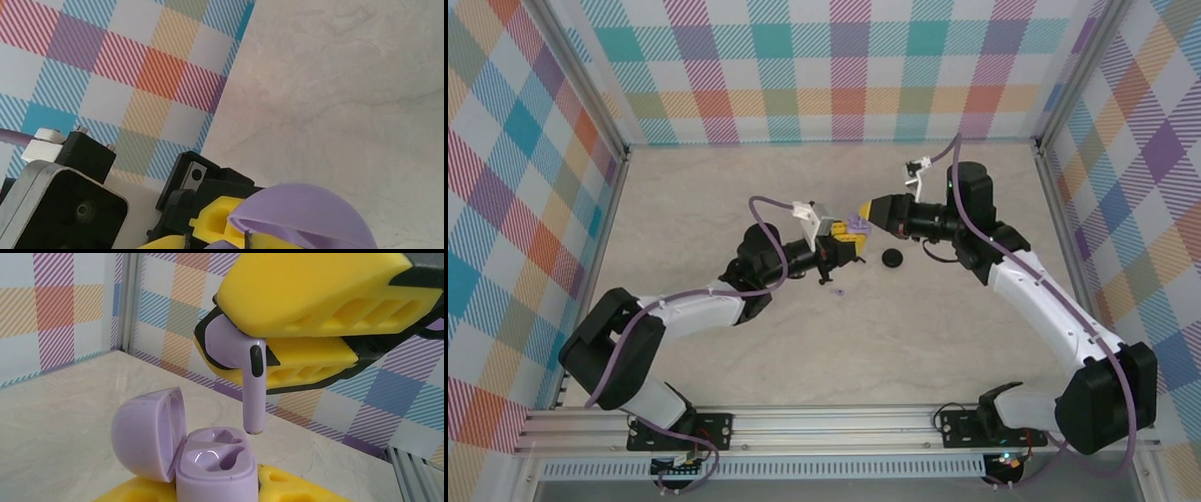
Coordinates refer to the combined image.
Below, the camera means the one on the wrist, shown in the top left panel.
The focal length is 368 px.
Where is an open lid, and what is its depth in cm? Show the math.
Position in the image: (308, 222)
Edge pixels: (245, 198), (373, 238)
Size in pixels = √((373 - 245)² + (238 - 198)²) = 134 px
Actual size ≈ 4.0 cm
Depth = focal length × actual size / size in pixels = 368 × 4.0 / 134 = 11.0 cm
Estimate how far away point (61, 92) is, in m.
0.689
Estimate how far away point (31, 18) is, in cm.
64.5
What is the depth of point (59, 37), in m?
0.670
